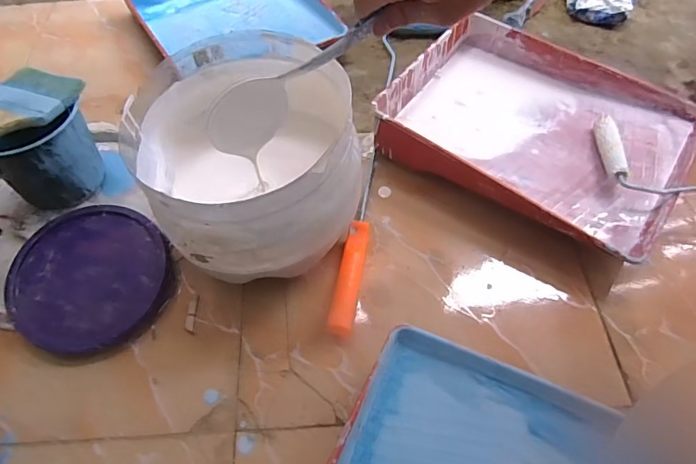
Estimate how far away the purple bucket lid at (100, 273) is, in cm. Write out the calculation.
Opposite edges: (5, 279), (176, 279)
Physical size ≈ 20.9 cm
Size in the image = 176 - 5 = 171 px
Focal length ≈ 470 px
Distance from the camera = focal length · physical size / size in the image = 470 · 20.9 / 171 = 57.4 cm
